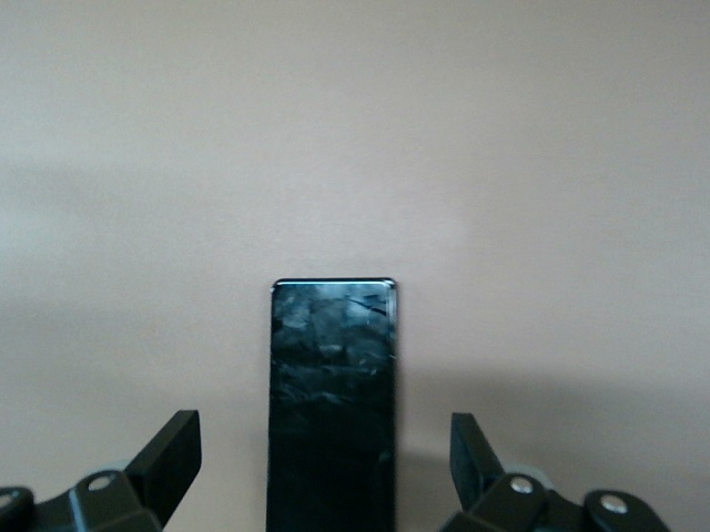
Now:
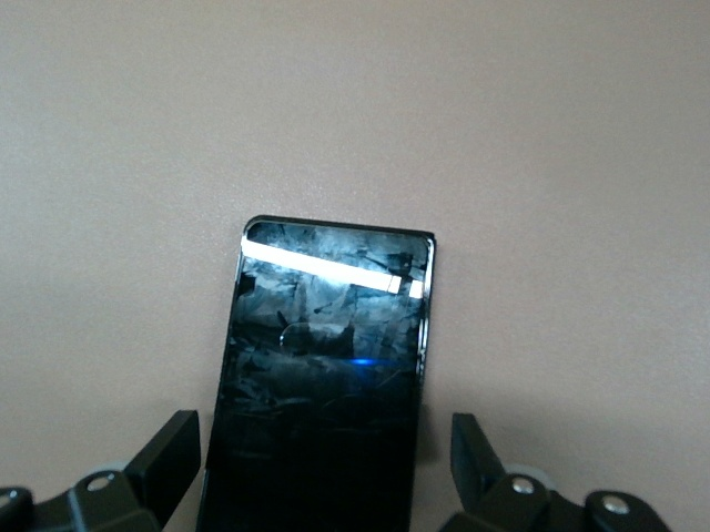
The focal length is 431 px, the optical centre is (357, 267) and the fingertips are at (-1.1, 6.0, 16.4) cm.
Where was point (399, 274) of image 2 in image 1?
[372, 308]
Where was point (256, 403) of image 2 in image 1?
[293, 399]
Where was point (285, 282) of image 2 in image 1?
[301, 321]
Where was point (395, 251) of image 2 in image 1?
[368, 293]
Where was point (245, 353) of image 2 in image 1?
[282, 368]
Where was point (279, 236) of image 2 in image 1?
[294, 292]
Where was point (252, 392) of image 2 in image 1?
[290, 392]
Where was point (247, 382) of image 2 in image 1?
[286, 386]
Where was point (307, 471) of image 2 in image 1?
[330, 438]
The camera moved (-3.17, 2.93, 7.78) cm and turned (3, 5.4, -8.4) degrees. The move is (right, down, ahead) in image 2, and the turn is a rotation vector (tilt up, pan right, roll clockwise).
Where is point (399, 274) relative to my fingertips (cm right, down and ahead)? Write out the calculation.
In image 1: (372, 308)
Lens distortion: small
Without the rotation = (372, 308) rotated by (-3, -5.4, 8.4) degrees = (324, 330)
Disparity in x = 324 - 399 = -75 px
Pixels from centre = 324 - 357 = -33 px
Depth = (focal length * move right - pixels from centre * move ahead) / disparity = (431 * (-3.17) - (-33) * 7.78) / (-75) = (-1366.27 - (-256.74)) / (-75) = -1109.53 / (-75) = 14.8 cm
Right of the camera = (x - centre x) * depth / focal length = (399 - 357) * 14.8 / 431 = 1.4 cm
Down from the camera = (y - centre y) * depth / focal length = (274 - 267) * 14.8 / 431 = 0.2 cm
From the fingertips = (right, down, depth) - fingertips = (1.4, 0.2, 14.8) - (-1.1, 6.0, 16.4) = (2.5, -5.8, -1.6) cm
Between the fingers? no
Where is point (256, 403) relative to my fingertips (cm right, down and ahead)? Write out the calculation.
In image 1: (293, 399)
Lens distortion: small, but the shift is too small to rely on once the turn is undone
Depth by eye: about 14.9 cm
Right of the camera = (x - centre x) * depth / focal length = (256 - 357) * 14.9 / 431 = -3.5 cm
Down from the camera = (y - centre y) * depth / focal length = (403 - 267) * 14.9 / 431 = 4.7 cm
From the fingertips = (right, down, depth) - fingertips = (-3.5, 4.7, 14.9) - (-1.1, 6.0, 16.4) = (-2.4, -1.3, -1.5) cm
Between the fingers? maybe
